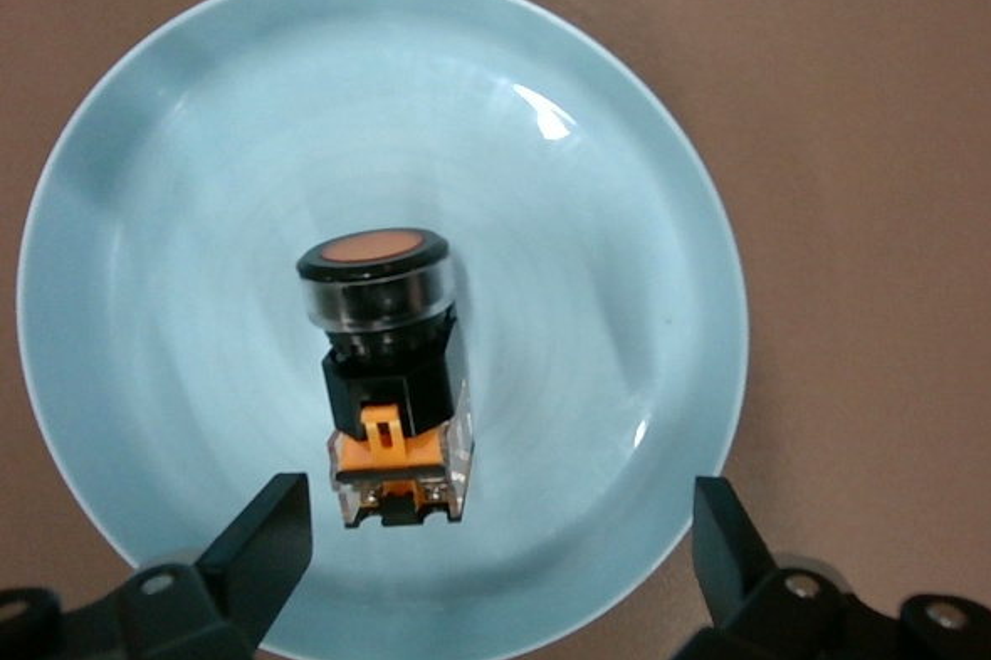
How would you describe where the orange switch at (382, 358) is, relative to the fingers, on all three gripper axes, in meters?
Left by 0.026 meters / up by 0.043 meters / back by 0.013 meters.

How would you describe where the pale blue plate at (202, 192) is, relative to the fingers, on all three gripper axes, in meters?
Left by 0.081 meters / up by 0.081 meters / forward by 0.017 meters.

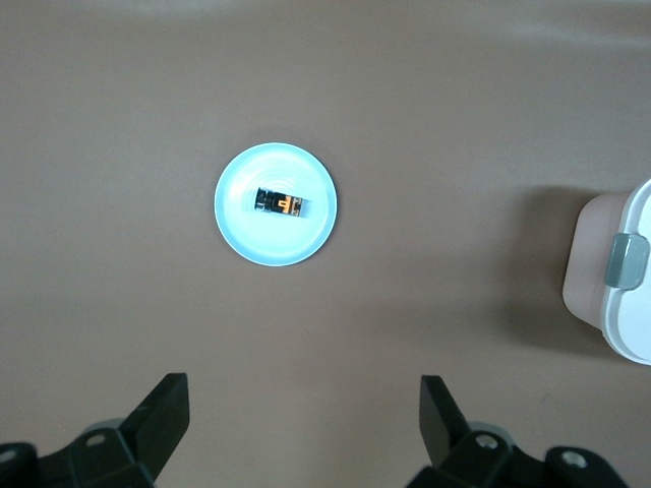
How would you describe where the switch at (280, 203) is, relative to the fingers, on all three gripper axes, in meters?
Left by 0.061 meters / up by 0.091 meters / forward by 0.420 meters.

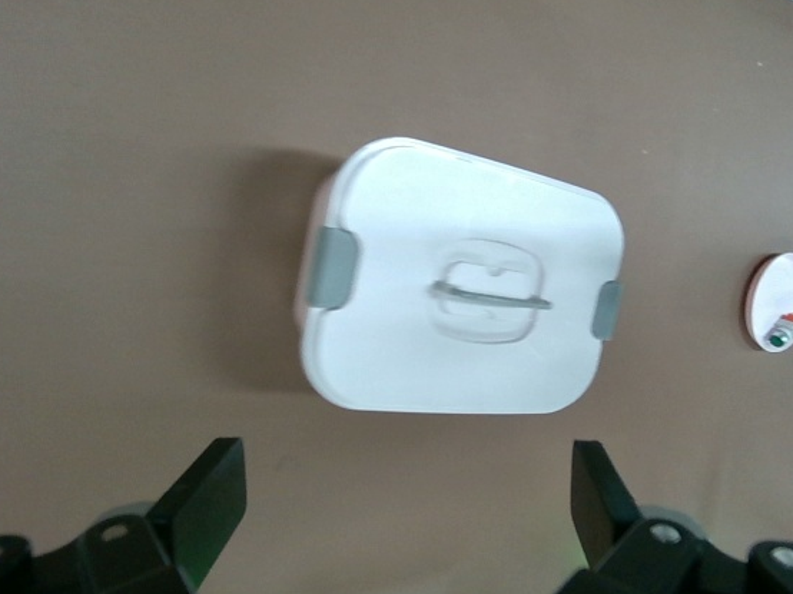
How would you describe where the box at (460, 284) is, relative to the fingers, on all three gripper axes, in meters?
Right by 0.026 meters / up by 0.011 meters / forward by 0.346 meters.

